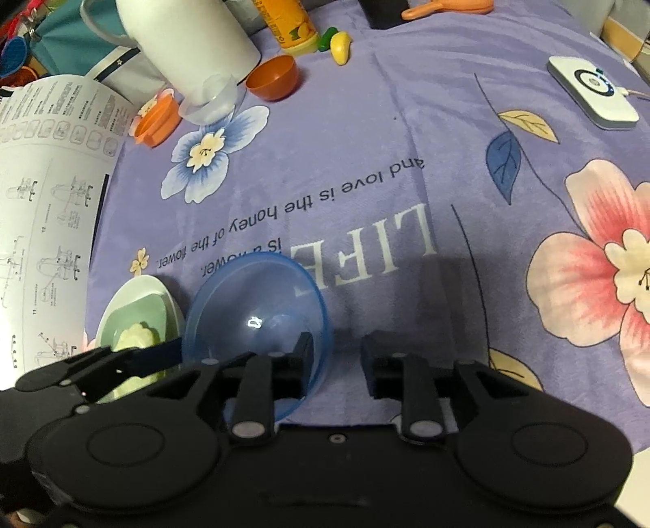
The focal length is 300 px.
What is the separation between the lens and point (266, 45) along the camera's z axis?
399mm

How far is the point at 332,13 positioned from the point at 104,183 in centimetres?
51.0

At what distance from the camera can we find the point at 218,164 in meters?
0.310

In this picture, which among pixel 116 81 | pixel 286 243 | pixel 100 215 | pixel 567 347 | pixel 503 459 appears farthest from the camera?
pixel 116 81

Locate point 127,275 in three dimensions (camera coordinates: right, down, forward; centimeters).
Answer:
(-25.9, 1.0, 30.9)

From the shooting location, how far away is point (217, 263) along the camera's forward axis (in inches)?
9.76

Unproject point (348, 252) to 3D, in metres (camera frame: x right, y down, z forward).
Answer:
(0.009, -0.011, 0.208)

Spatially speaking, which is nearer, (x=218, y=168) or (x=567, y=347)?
(x=567, y=347)

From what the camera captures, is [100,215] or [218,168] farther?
[100,215]

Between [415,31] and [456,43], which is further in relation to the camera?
[415,31]

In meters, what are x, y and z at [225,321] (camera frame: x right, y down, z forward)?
(-0.066, 0.031, 0.169)

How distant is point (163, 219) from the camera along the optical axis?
0.316 metres

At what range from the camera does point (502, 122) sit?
0.640 ft

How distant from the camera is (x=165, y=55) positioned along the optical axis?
296 millimetres

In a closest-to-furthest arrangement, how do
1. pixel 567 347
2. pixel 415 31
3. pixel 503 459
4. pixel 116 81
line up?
1. pixel 503 459
2. pixel 567 347
3. pixel 415 31
4. pixel 116 81

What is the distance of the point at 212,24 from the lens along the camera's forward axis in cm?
29.0

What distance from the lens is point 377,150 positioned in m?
0.232

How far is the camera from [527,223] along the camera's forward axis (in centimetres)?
16.5

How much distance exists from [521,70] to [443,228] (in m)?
0.203

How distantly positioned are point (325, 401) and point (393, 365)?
100 mm

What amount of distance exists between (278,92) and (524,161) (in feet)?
0.862

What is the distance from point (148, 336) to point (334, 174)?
22.1 centimetres

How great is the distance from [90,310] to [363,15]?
0.606 meters
